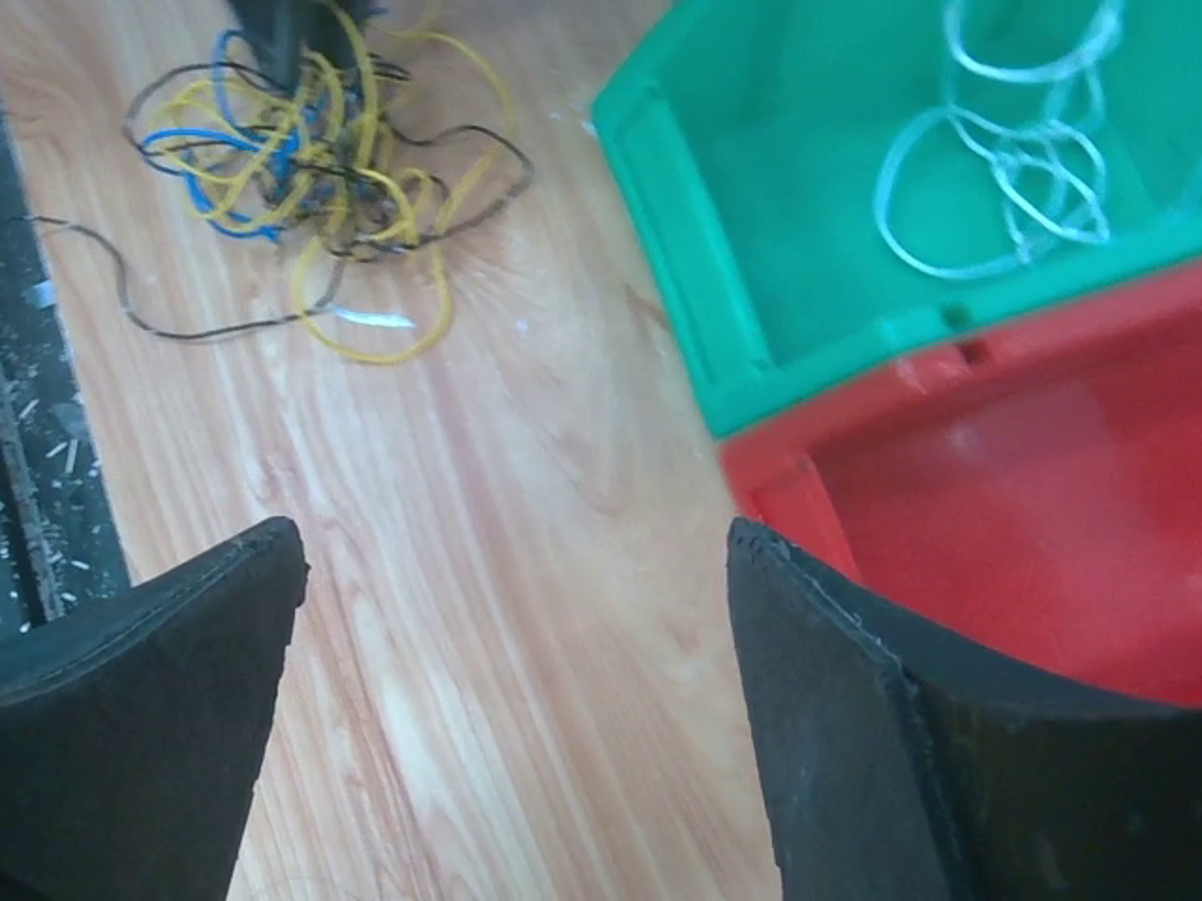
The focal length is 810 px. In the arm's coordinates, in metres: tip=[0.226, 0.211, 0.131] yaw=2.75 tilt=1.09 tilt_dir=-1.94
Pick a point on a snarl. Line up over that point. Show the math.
Snarl: at (295, 160)
Spot straight below the gripper: (545, 578)
Offset right in the image ≈ -0.090 m
Offset up in the image ≈ 0.151 m
Image right, in the arm's axes = (cos(yaw), sin(yaw)) = (cos(2.75), sin(2.75)) = (-0.924, 0.382)
Image up, in the arm's axes = (-sin(yaw), cos(yaw)) = (-0.382, -0.924)
Move = offset right · image right + offset up · image up = -0.090 · (-0.924, 0.382) + 0.151 · (-0.382, -0.924) = (0.025, -0.174) m
Goal = tip + move = (0.226, 0.211) + (0.025, -0.174) = (0.251, 0.037) m
Length of the move = √(0.025² + (-0.174)²) = 0.176 m
Lined up already (within 0.02 m)? 0.176 ≥ 0.02, so no
